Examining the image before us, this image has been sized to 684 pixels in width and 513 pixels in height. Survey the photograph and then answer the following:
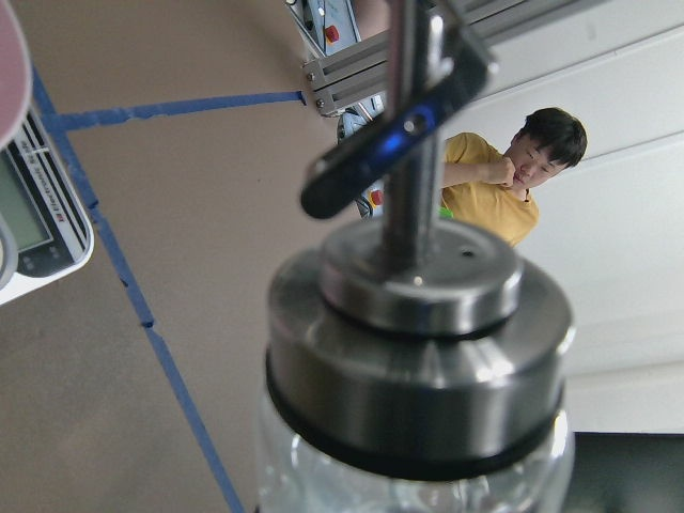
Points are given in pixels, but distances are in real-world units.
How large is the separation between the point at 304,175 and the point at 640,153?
2145 mm

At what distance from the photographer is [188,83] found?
0.394 meters

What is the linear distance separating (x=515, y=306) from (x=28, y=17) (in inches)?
11.79

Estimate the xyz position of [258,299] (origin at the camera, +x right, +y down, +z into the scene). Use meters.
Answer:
(-0.070, 0.037, 0.409)

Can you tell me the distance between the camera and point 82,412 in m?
0.249

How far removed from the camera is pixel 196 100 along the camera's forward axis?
398 mm

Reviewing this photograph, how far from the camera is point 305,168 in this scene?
0.545 meters

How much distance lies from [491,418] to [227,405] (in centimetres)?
22.9

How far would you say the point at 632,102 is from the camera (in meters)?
2.118

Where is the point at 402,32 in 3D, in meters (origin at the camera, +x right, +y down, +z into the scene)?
(0.018, -0.067, 0.148)

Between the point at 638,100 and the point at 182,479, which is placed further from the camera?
the point at 638,100

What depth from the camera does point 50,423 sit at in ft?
0.766

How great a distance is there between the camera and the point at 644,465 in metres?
0.757

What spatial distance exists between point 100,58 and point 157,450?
0.247 m

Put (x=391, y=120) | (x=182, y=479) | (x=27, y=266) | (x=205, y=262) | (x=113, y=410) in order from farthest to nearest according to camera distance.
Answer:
(x=205, y=262)
(x=182, y=479)
(x=113, y=410)
(x=27, y=266)
(x=391, y=120)

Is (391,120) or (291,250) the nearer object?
(391,120)

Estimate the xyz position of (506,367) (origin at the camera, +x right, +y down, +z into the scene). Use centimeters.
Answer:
(5.5, 3.8, 16.7)

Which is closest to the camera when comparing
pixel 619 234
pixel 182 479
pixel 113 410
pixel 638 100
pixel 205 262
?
pixel 113 410

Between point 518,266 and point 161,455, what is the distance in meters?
0.228

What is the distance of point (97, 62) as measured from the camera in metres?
0.314

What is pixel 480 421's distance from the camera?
16.3cm

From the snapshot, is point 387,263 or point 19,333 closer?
point 387,263

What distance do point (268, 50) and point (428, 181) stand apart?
0.431 meters
